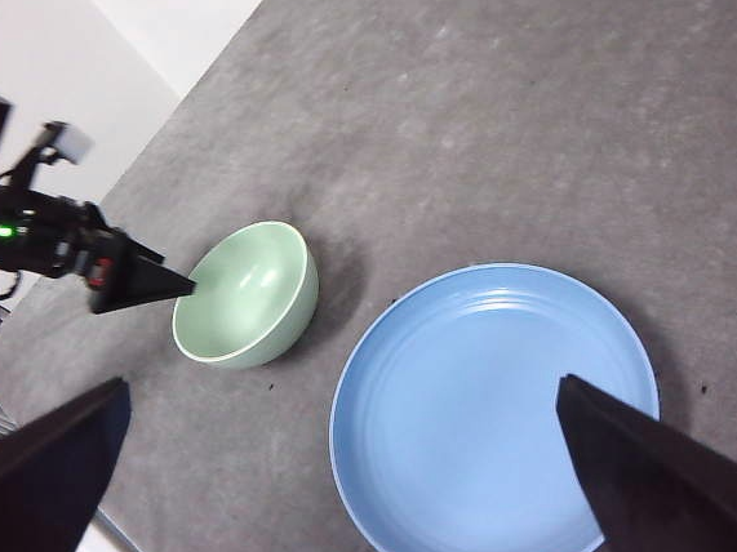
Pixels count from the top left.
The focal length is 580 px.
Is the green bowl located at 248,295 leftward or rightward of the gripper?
left

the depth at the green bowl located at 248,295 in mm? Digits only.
543

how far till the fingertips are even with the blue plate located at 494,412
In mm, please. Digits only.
197

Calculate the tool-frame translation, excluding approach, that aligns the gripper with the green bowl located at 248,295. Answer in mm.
89 to the left; 160 down

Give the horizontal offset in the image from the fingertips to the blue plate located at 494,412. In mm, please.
93 to the right

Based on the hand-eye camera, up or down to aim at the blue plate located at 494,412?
down

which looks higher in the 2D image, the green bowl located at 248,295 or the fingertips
the green bowl located at 248,295

